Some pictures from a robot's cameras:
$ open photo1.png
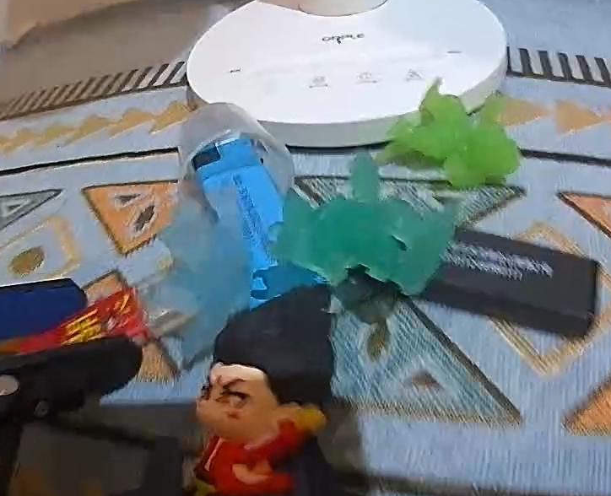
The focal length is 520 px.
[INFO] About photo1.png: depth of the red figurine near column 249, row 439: 10.8 cm
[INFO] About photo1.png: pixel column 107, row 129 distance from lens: 25.4 cm
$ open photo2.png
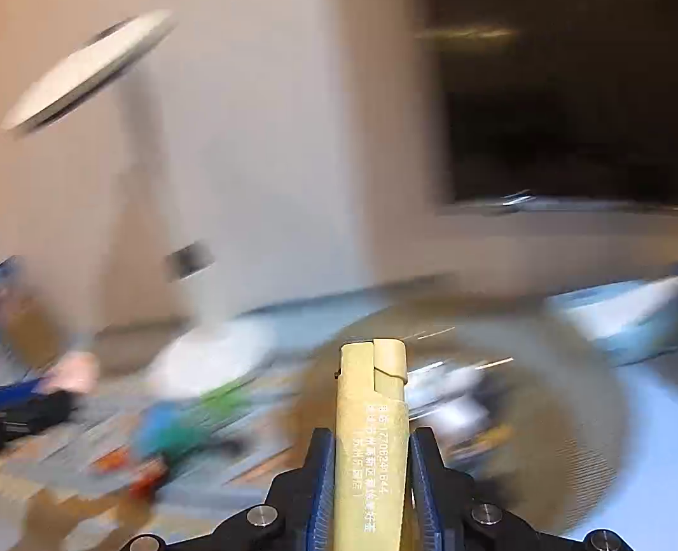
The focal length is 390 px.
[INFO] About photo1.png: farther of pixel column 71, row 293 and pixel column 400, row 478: Pixel column 71, row 293
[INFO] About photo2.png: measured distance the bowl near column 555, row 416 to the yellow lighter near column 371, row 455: 26.7 cm
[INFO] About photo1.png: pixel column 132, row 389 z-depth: 15.0 cm
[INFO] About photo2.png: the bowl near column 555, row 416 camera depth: 29.3 cm
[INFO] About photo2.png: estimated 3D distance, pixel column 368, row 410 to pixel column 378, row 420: 0.5 cm
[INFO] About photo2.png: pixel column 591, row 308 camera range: 33.5 cm
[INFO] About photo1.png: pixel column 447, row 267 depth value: 14.6 cm
